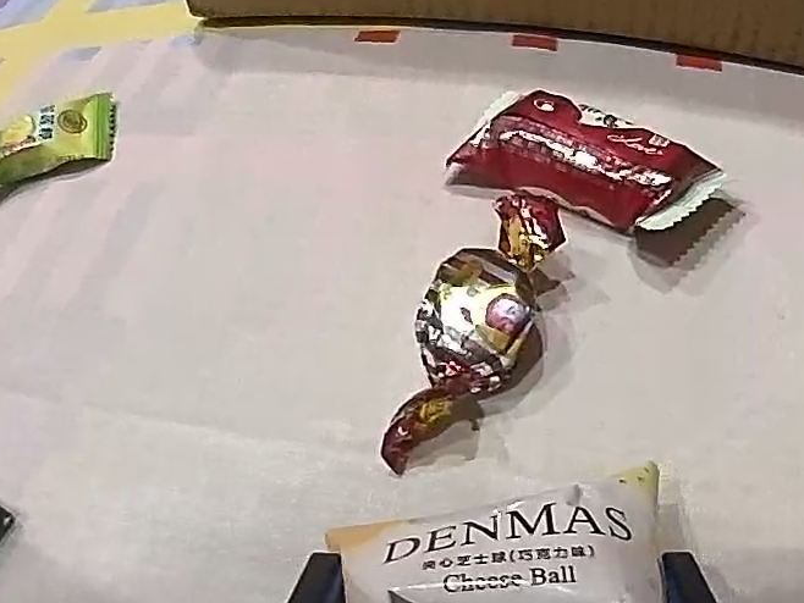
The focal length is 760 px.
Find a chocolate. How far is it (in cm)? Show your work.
Pixel: (478, 308)
Edges: (415, 319), (524, 352)
Apparent size = sqrt((524 - 415)^2 + (352 - 319)^2) = 114 px
True size: about 2.1 cm
Distance = focal length * true size / apparent size = 760 * 2.1 / 114 = 14.0 cm
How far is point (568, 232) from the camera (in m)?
0.17
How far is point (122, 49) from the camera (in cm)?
22.9
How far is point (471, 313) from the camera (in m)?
0.14
